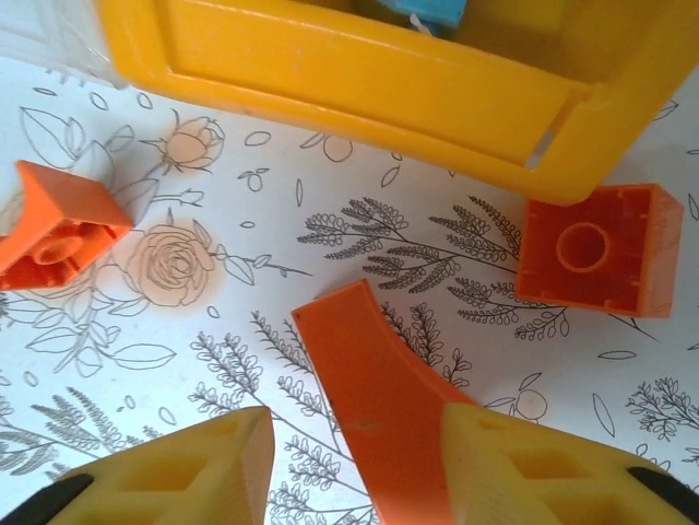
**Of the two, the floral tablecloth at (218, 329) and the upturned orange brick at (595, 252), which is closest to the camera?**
The upturned orange brick

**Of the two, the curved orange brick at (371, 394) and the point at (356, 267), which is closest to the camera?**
The curved orange brick at (371, 394)

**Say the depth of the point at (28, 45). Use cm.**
Approximately 10.7 centimeters

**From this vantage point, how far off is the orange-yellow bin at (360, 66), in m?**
Approximately 0.093 meters

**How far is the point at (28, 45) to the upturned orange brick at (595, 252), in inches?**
Approximately 6.0 inches

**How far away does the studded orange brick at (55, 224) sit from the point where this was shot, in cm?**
Approximately 10.6 centimeters

